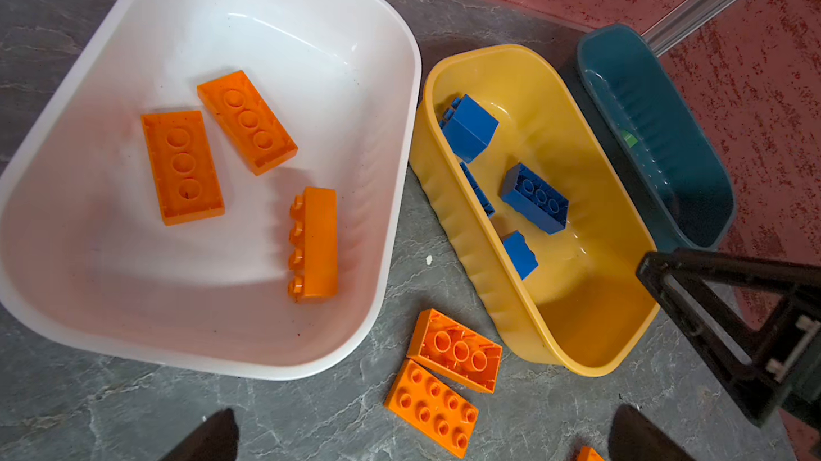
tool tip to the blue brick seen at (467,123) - 10 inches.
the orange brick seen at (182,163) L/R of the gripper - Left.
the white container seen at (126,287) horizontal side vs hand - Left.
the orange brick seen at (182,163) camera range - 9 inches.
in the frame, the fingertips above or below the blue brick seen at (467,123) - Below.
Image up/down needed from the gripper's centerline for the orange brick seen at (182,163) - Up.
